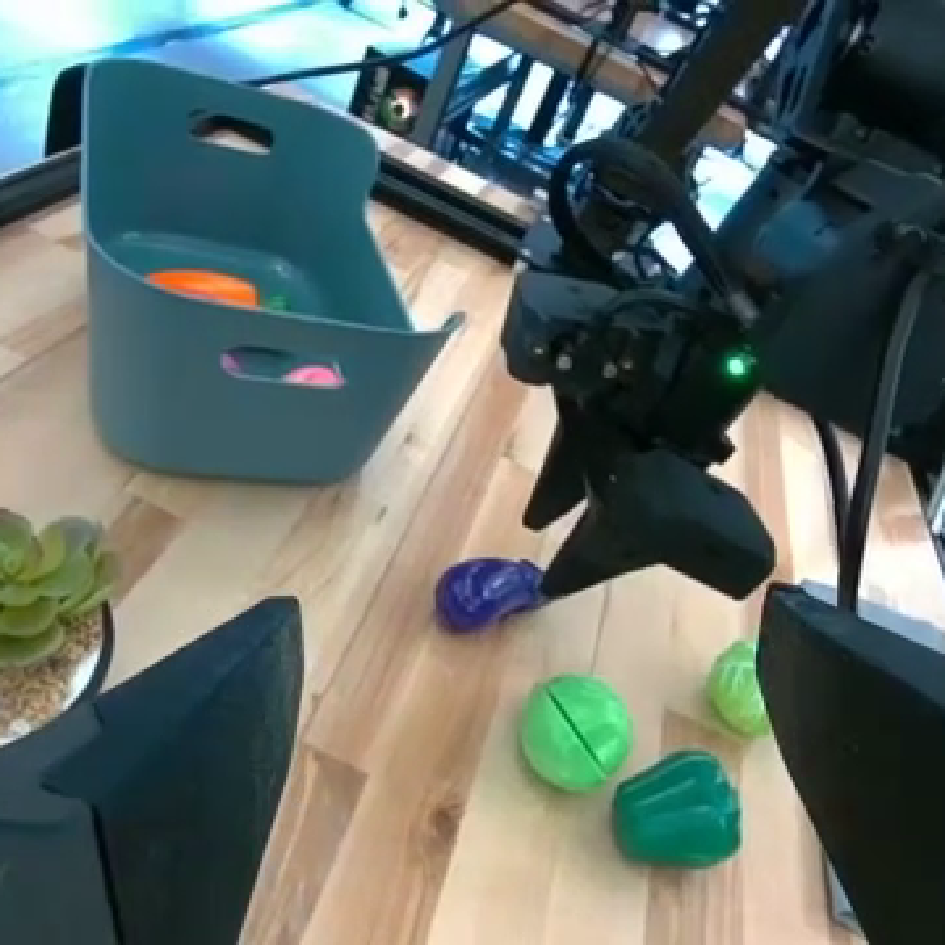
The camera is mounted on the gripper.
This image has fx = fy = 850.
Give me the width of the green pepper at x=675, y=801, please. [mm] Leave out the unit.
53
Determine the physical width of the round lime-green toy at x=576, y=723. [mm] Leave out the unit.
49
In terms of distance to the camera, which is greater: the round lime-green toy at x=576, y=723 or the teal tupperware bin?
teal tupperware bin
